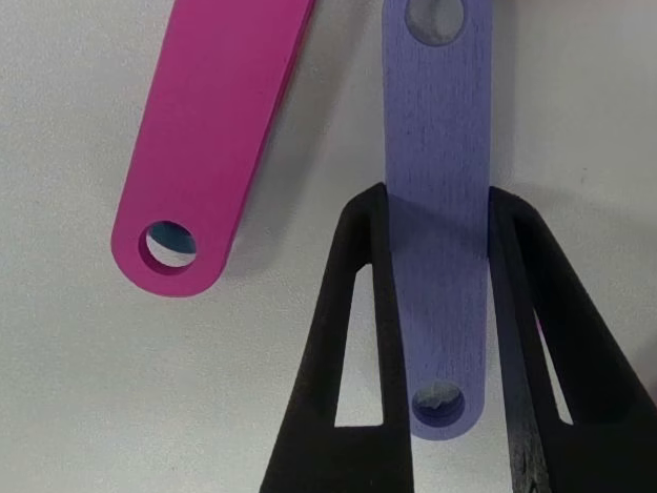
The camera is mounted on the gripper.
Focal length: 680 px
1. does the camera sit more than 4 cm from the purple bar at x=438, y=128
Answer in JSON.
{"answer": true}
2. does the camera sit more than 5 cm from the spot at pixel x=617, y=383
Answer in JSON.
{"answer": true}
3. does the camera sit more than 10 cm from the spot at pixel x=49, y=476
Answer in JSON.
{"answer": true}
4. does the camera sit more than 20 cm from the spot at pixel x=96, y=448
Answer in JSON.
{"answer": false}
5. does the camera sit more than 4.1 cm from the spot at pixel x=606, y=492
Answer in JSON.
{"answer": true}
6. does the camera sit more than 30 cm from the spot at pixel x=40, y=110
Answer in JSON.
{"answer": false}
